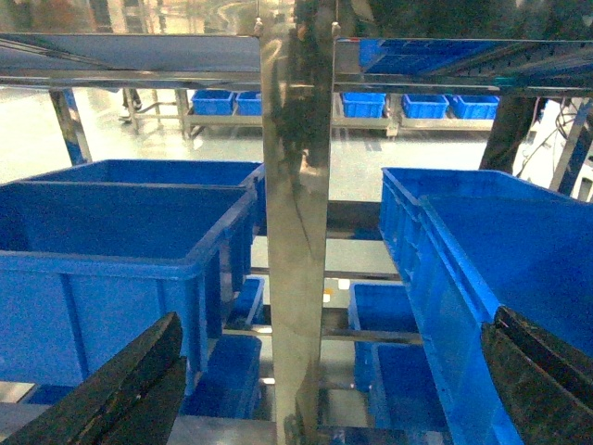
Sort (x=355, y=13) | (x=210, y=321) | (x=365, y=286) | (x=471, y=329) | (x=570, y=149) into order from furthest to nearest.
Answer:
1. (x=365, y=286)
2. (x=570, y=149)
3. (x=210, y=321)
4. (x=471, y=329)
5. (x=355, y=13)

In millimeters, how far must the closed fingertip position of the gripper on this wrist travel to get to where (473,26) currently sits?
157

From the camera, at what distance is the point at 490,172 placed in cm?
96.5

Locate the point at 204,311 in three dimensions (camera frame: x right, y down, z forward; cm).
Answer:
(-11.2, 8.8, 42.0)

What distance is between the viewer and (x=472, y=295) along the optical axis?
0.359m

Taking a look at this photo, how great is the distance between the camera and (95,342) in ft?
1.329

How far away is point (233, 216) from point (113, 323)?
197mm

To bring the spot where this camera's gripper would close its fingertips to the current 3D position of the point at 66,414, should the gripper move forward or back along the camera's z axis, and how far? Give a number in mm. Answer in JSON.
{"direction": "back", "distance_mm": 35}

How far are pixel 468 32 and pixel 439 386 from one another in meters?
0.377

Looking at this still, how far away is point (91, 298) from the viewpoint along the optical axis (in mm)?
382

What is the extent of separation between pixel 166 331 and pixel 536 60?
0.358 m

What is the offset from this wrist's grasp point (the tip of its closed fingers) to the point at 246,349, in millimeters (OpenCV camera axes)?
(-148, 263, 809)

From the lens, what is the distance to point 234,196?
0.666 metres

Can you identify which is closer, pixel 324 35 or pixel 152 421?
pixel 152 421

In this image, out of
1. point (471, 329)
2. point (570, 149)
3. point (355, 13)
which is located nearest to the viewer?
point (355, 13)

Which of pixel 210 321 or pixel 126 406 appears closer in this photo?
pixel 126 406

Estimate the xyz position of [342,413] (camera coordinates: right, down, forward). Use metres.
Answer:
(0.109, 0.522, 1.080)

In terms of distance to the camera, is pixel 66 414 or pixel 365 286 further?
pixel 365 286

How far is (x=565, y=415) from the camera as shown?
2.97 inches

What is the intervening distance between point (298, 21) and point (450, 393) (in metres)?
0.394

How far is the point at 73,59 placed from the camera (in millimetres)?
387

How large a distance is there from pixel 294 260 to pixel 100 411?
178 millimetres

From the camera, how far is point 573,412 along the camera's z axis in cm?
7.3

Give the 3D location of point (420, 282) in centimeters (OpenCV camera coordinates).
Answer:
(17.3, 7.5, 56.2)

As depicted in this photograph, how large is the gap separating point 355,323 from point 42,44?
90.1 centimetres

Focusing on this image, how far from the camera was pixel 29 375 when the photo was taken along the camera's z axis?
0.429 m

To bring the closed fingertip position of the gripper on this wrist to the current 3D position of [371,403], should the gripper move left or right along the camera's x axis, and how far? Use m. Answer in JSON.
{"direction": "right", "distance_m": 0.141}
